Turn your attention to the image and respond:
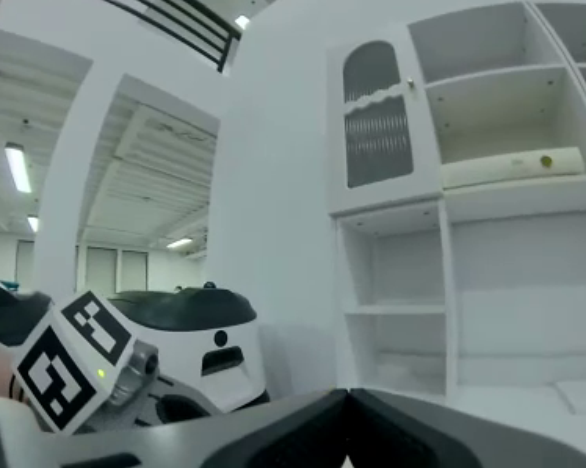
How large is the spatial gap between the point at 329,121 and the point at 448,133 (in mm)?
376

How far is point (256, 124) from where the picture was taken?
1372 mm

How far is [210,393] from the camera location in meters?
0.610

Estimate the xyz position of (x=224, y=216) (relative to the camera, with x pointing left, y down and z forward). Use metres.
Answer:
(0.397, -0.104, 1.414)

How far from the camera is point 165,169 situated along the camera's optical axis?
2.712m

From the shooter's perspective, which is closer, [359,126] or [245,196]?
[359,126]

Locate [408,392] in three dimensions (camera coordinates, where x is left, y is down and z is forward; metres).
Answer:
(-0.289, 0.411, 0.479)

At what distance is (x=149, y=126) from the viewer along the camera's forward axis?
1.976 m

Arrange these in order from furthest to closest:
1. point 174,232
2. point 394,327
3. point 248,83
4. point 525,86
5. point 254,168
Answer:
point 174,232 → point 248,83 → point 254,168 → point 394,327 → point 525,86

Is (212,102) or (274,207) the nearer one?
(274,207)

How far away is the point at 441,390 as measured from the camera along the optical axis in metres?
0.448

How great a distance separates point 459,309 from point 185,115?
198.2 centimetres

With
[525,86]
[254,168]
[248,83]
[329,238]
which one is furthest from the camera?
[248,83]

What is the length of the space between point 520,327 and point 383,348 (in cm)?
43.3

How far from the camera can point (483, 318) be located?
498 mm

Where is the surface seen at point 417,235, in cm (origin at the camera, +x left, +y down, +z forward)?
(-38.1, -0.5, 66.9)

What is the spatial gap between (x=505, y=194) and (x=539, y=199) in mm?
106

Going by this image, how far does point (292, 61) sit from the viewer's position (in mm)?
1280

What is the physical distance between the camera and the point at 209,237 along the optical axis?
151.2cm

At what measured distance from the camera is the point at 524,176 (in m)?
0.334

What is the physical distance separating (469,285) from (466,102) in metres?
0.523

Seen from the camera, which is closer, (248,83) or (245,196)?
(245,196)

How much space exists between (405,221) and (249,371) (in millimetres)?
701
